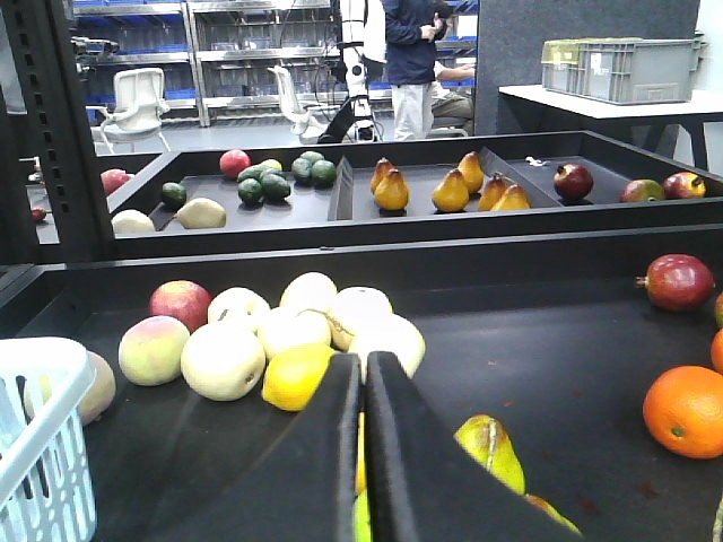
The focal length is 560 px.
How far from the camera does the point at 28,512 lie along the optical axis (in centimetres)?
33.5

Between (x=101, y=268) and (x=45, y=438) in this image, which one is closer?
(x=45, y=438)

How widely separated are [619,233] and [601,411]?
348mm

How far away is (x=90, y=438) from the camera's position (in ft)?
1.832

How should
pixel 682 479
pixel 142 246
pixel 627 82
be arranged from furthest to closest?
1. pixel 627 82
2. pixel 142 246
3. pixel 682 479

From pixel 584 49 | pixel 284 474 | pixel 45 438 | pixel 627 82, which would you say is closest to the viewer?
pixel 284 474

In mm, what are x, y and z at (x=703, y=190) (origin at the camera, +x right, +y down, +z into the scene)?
(632, -119, 1035)

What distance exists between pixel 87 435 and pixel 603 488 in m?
0.483

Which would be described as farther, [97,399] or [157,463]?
[97,399]

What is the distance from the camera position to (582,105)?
7.068ft

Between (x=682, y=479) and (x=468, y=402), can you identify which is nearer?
(x=682, y=479)

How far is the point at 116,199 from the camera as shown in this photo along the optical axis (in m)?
1.134

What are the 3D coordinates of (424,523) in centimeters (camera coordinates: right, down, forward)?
(0.7, 2.9, 6.1)

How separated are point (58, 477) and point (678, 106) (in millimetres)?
2214

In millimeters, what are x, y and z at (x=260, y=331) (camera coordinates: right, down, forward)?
(-112, 88, 634)

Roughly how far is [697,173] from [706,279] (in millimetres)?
471

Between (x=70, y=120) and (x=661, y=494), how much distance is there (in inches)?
31.93

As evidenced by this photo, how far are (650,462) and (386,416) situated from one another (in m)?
0.500

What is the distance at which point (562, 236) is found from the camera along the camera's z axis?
81.6 cm

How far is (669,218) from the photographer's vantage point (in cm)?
91.4

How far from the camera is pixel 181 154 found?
1.534 meters

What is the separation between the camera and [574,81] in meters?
2.351

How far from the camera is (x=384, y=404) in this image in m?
0.092
